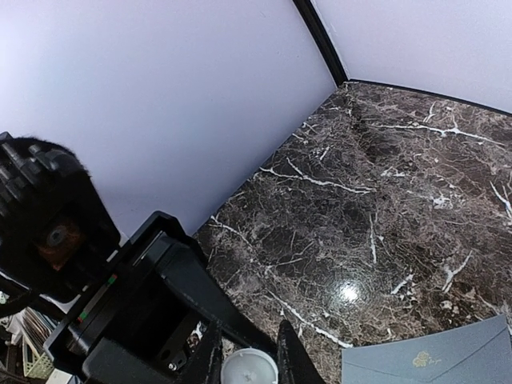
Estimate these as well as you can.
To line up with the gripper, should the envelope seen at (452,363) travel right or left across the picture? left
depth relative to the camera, the small white cap seen at (250,366) vs the envelope seen at (452,363): farther or closer? closer
The small white cap seen at (250,366) stays put; if you carried the envelope seen at (452,363) there, would you move it right or left across the image? left
